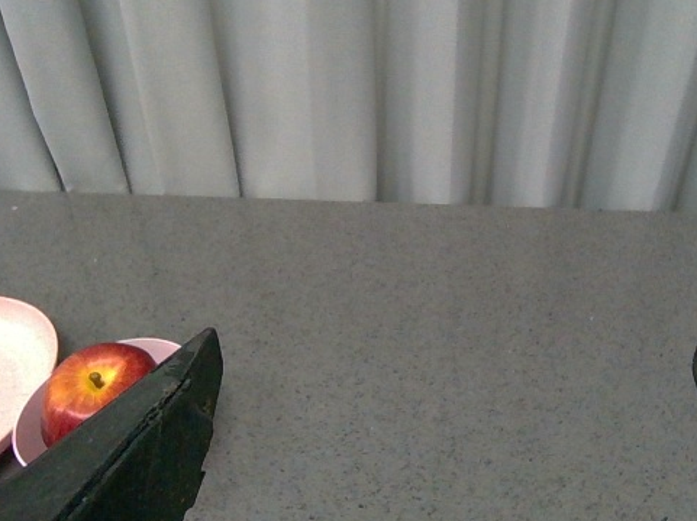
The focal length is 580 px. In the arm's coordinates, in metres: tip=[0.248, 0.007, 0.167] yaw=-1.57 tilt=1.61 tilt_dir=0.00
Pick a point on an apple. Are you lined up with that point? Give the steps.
Apple: at (97, 372)
Going straight down, the gripper lands: below the picture
Gap right in the picture ~ -0.204 m
Gap up in the picture ~ 0.197 m
Picture right, in the arm's axes = (cos(yaw), sin(yaw)) = (cos(-1.57), sin(-1.57)) = (0.001, -1.000)
Picture up, in the arm's axes = (-sin(yaw), cos(yaw)) = (1.000, 0.001)
Move = gap right * picture right + gap up * picture up = -0.204 * (0.001, -1.000) + 0.197 * (1.000, 0.001) = (0.197, 0.204) m
Target = tip + move = (0.248, 0.007) + (0.197, 0.204) = (0.445, 0.211) m
Length of the move = sqrt(0.197**2 + 0.204**2) = 0.284 m
Lined up (within 0.02 m)? 0.284 >= 0.02, so no
